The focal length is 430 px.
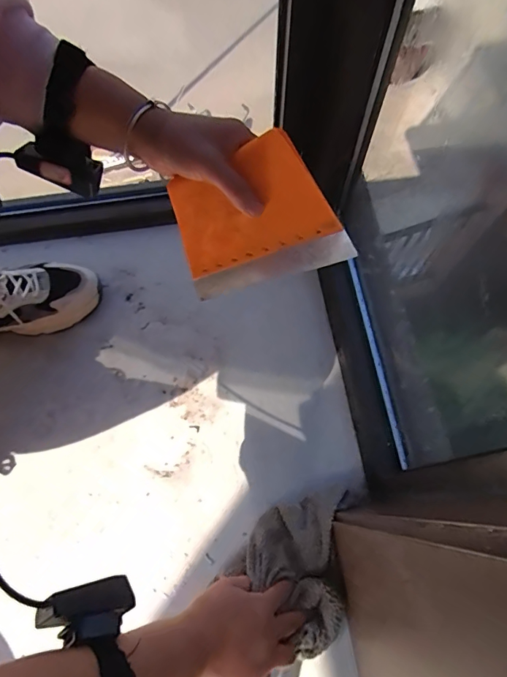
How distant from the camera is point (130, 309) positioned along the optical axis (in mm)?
636

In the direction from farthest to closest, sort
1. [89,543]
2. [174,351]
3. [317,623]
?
[174,351], [89,543], [317,623]

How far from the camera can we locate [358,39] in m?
0.419

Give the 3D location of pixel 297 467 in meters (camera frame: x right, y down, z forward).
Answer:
(0.056, 0.163, 0.547)

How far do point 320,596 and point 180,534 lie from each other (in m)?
0.176

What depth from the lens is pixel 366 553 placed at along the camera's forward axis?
0.580 meters

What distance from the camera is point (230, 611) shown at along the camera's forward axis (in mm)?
411

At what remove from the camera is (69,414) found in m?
0.576

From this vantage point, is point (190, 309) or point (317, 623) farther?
point (190, 309)

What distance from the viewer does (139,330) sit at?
2.050 feet

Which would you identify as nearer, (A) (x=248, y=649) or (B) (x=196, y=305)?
(A) (x=248, y=649)

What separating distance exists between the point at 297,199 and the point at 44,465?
17.85 inches

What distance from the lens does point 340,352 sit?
60.6 centimetres

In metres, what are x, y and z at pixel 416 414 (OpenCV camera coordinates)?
(0.227, 0.106, 0.601)

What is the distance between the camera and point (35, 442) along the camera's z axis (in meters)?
0.559

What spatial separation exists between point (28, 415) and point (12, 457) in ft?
0.180

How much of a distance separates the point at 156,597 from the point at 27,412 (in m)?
0.287

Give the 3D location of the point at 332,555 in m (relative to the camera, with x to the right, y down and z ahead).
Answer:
(0.089, 0.245, 0.489)

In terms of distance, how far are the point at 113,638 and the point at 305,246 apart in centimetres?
35.4

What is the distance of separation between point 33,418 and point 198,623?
338 millimetres

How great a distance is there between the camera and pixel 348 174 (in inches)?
22.81

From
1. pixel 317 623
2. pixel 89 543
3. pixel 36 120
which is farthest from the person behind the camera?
pixel 89 543
